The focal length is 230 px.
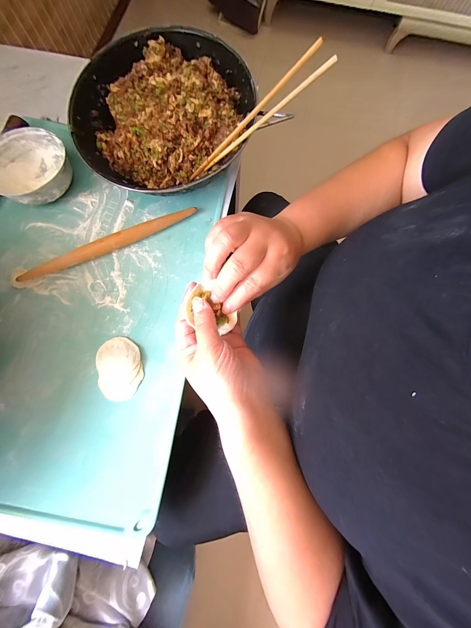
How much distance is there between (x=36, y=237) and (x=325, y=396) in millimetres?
550

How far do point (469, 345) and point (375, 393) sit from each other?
5.8 cm

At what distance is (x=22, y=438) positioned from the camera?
1.137ft

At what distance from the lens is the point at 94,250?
1.315ft

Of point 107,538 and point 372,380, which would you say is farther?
point 107,538

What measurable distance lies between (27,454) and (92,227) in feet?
1.271

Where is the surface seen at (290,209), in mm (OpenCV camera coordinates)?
(61, -116, 254)

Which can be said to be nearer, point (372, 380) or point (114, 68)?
point (372, 380)

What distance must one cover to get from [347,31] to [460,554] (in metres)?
2.302

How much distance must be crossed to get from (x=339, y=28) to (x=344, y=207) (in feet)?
6.641

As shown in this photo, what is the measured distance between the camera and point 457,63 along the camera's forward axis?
53.34 inches

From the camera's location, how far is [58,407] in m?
0.356

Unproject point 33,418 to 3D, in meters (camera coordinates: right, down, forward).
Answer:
(-0.313, 0.161, 0.353)

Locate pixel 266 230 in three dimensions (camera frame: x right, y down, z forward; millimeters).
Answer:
(27, -72, 197)

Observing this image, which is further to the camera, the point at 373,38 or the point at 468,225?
the point at 373,38

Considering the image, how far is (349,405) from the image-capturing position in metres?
0.159

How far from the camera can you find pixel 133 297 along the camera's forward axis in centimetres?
40.3

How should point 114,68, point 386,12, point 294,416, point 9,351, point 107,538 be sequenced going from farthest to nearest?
point 386,12, point 114,68, point 9,351, point 107,538, point 294,416

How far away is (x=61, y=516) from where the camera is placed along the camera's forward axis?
0.325m

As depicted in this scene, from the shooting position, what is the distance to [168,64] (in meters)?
0.414

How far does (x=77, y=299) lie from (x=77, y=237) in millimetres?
123

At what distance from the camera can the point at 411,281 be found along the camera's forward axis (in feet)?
0.521

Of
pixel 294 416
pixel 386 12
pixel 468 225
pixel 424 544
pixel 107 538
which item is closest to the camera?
pixel 424 544
